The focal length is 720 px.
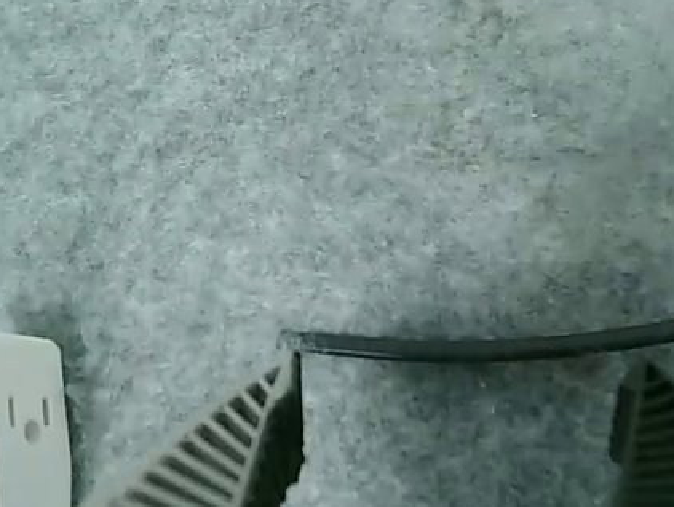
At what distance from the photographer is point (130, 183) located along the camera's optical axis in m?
0.189

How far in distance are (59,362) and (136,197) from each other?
0.145 ft

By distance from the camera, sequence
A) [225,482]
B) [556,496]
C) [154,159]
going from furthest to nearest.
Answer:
[154,159], [556,496], [225,482]

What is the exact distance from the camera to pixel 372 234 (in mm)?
171

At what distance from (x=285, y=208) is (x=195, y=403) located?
5.0 cm

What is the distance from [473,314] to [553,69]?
62mm

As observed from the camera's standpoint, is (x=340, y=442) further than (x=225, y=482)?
Yes

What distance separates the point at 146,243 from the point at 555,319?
10.0 centimetres

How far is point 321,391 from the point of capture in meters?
0.164

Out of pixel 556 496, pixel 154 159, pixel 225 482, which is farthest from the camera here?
pixel 154 159

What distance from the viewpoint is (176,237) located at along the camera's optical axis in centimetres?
18.2

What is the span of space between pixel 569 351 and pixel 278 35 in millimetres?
109

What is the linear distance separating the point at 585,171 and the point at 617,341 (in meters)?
0.039

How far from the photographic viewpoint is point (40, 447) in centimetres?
16.2

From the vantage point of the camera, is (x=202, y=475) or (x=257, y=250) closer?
(x=202, y=475)

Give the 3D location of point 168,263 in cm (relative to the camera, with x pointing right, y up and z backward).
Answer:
(-4.1, -0.2, -18.0)

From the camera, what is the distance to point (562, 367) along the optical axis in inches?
6.05

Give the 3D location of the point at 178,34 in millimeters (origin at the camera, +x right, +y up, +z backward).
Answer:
(-44, 60, -200)

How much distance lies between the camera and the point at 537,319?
158mm

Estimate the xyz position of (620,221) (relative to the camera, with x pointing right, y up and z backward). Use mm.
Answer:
(63, 7, -160)

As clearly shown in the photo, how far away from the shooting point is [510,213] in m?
0.166

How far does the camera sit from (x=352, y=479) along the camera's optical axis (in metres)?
0.157

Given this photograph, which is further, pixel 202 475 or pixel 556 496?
pixel 556 496
